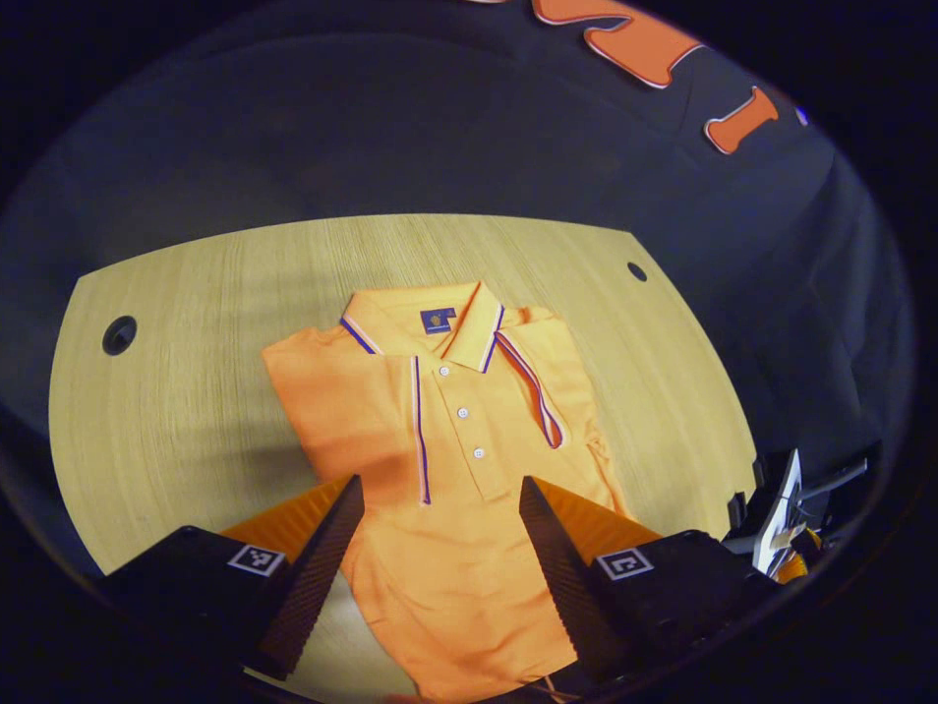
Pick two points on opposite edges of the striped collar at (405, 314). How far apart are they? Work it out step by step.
True span ≈ 17.2 cm
Endpoints: (348, 305), (498, 329)
Span in the image = √((498 − 348)² + (329 − 305)²) = 152 px
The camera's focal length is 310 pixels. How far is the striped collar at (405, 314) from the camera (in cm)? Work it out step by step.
Distance = focal length × true span ÷ span in the image = 310 × 17.2 ÷ 152 = 35.1 cm
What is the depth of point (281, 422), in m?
0.253
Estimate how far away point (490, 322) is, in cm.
36.3
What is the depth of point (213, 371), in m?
0.255
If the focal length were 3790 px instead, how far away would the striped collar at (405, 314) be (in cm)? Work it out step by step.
Distance = focal length × true span ÷ span in the image = 3790 × 17.2 ÷ 152 = 428.9 cm
